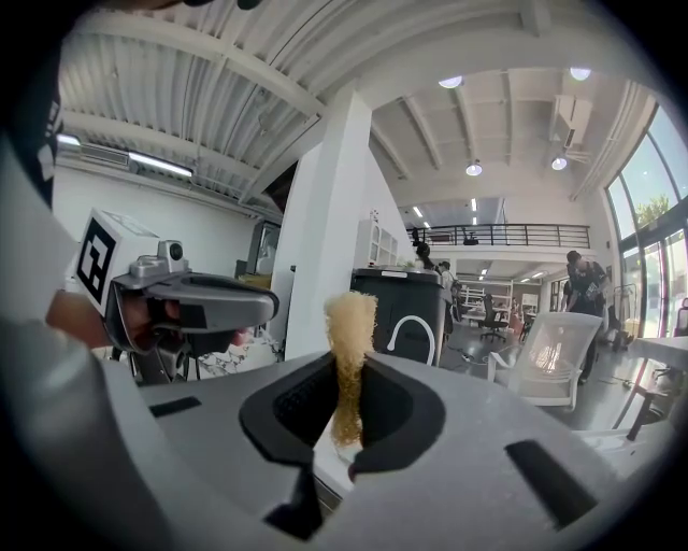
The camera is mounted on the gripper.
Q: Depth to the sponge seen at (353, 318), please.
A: Roughly 91 mm.
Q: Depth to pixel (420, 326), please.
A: Roughly 756 mm.
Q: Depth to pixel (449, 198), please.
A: Roughly 4852 mm.
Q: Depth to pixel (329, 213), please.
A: Roughly 765 mm.
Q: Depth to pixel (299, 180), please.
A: Roughly 1696 mm.
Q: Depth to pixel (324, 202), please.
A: Roughly 795 mm.
